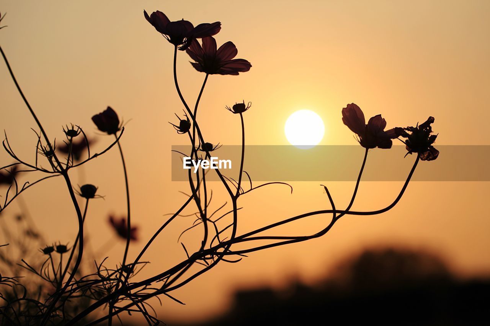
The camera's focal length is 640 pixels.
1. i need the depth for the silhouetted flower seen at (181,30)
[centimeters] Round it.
58 cm.
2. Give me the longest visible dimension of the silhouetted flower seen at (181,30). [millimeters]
65 mm.
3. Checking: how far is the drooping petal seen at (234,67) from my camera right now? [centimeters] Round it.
63 cm.
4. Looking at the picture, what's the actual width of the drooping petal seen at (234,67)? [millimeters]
15 mm.
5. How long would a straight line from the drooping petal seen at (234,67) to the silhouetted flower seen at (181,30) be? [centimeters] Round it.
7 cm.
